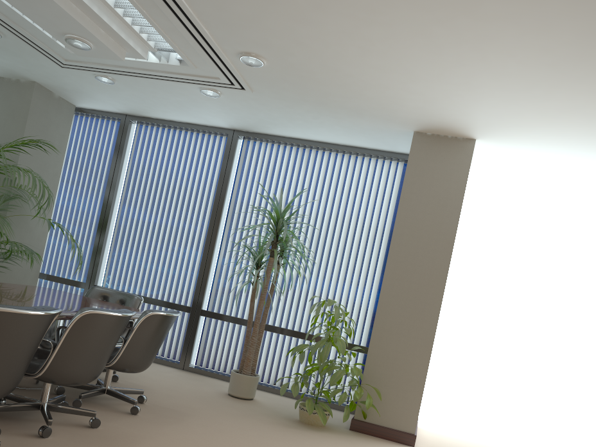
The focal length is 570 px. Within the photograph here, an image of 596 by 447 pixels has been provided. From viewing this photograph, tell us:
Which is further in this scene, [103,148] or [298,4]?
[103,148]

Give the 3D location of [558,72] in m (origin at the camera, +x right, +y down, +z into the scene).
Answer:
(1.76, -1.01, 3.99)

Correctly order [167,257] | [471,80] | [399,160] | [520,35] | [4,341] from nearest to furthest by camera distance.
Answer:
[4,341] < [520,35] < [471,80] < [399,160] < [167,257]

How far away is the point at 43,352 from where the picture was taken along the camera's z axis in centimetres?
400

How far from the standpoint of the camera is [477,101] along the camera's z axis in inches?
187

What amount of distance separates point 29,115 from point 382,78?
446 centimetres

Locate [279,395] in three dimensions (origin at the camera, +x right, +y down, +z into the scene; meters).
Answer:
(-0.22, 2.01, 6.48)

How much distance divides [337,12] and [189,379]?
4.27m

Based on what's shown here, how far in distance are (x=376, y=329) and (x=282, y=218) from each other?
4.95ft

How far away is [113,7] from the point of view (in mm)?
4479

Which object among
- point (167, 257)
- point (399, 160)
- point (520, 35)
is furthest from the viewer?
point (167, 257)

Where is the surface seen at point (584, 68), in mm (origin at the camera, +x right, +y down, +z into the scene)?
(1871, -1003, 3856)

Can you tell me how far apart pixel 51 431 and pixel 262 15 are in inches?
122

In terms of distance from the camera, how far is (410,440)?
5.28m

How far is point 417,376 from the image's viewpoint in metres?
5.38

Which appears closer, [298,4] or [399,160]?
[298,4]

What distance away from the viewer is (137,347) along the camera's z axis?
14.2 ft

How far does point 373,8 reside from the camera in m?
3.68

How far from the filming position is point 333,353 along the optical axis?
21.4 ft

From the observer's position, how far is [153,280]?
7252mm

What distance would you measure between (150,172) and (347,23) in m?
4.24

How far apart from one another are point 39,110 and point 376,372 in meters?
5.08

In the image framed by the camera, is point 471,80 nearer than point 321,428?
Yes
